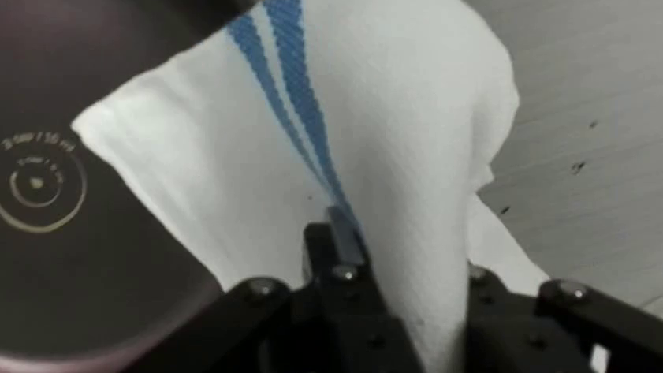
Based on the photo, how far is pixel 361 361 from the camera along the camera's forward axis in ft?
0.309

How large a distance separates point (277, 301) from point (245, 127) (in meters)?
0.065

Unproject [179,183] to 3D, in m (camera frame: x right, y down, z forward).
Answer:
(-0.048, -0.001, 0.178)

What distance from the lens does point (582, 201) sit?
0.376 m

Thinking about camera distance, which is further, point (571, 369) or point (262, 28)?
point (262, 28)

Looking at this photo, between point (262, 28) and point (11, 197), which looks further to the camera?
point (11, 197)

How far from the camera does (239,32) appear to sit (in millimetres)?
153

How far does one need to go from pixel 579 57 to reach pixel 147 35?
248mm

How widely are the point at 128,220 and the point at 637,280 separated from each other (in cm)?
32.4

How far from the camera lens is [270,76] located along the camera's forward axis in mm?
153

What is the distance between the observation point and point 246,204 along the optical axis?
0.580 ft

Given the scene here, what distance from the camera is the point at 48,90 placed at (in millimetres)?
316

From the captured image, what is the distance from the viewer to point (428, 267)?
0.126m

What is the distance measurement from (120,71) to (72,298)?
5.72 inches

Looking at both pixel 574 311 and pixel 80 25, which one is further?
pixel 80 25

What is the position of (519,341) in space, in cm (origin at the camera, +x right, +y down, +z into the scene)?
(3.1, 2.6, 10.3)

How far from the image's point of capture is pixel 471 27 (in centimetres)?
14.3

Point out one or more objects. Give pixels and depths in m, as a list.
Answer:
- cloth (390, 95): 0.132 m
